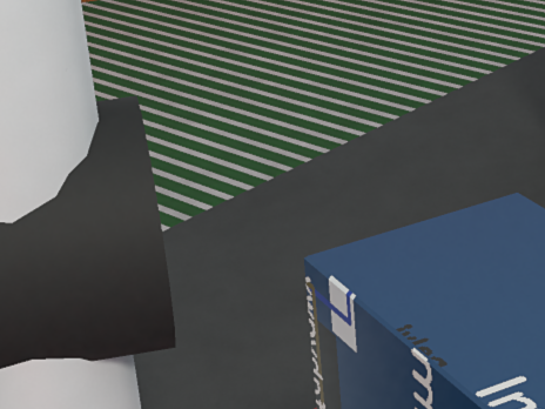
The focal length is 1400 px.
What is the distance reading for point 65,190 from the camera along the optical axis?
40.9cm

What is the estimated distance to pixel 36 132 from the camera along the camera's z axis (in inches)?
15.62

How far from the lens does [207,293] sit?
29.39 inches

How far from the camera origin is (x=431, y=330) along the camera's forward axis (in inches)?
11.90

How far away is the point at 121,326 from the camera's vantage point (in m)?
0.420
